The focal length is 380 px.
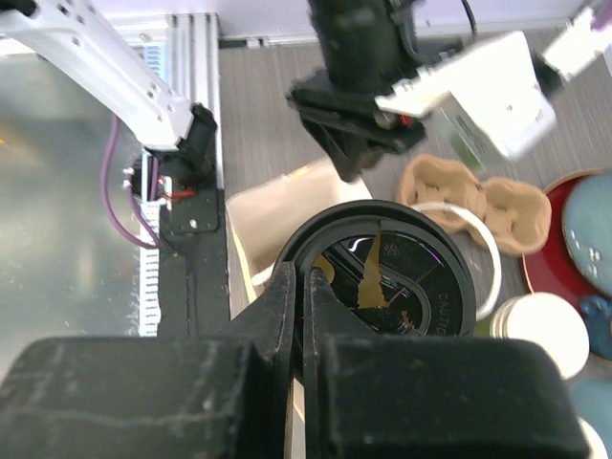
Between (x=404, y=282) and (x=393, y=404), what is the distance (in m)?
0.13

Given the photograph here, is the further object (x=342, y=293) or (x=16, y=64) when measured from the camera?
(x=16, y=64)

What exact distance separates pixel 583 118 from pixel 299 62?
1.653ft

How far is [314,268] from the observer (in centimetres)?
13.8

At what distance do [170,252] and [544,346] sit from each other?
49.2 cm

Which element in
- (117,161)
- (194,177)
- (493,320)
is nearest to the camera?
(493,320)

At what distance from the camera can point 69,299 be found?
536 mm

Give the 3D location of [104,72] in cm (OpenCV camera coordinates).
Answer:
(-19.1, -14.7, 34.9)

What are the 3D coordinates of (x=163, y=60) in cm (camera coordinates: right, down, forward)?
(-25.3, -29.4, 65.0)

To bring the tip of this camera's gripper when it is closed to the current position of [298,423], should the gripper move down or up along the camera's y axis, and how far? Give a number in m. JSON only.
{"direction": "down", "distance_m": 0.240}

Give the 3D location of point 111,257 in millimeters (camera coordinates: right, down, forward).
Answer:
(-292, 43, 554)

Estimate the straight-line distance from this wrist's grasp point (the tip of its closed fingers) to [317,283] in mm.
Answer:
33

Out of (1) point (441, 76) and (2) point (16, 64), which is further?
(2) point (16, 64)

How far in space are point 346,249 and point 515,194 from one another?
0.48 m

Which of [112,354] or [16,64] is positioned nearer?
[112,354]

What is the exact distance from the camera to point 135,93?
37.8cm

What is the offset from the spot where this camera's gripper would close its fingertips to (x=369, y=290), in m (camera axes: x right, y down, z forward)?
(0.029, 0.008, 0.007)

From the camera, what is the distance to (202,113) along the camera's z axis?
1.554ft

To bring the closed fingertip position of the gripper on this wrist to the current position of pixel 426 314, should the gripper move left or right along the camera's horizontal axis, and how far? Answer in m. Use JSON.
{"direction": "right", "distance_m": 0.053}

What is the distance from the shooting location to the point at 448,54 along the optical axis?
0.22 m

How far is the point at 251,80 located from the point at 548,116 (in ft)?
1.83

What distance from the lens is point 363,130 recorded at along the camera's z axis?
0.23m

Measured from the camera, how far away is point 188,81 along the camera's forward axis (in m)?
0.64

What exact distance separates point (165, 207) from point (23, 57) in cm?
38.9

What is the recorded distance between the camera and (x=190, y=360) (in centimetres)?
3.3

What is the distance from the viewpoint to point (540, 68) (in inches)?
6.97

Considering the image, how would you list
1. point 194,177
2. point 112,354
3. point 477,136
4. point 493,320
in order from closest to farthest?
point 112,354 < point 477,136 < point 493,320 < point 194,177
